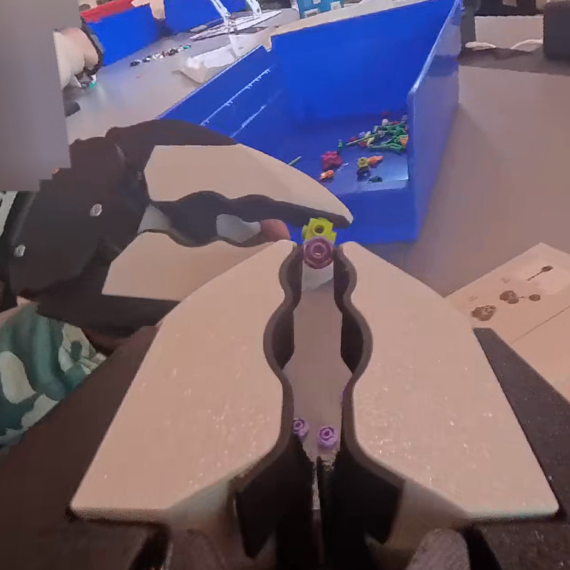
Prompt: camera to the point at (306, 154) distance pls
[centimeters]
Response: 51.2

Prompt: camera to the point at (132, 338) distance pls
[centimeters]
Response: 9.5

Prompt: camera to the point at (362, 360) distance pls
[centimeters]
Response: 9.0

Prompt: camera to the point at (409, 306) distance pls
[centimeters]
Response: 10.0

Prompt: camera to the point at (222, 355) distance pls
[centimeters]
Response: 9.0

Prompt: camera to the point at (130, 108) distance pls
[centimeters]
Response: 81.0

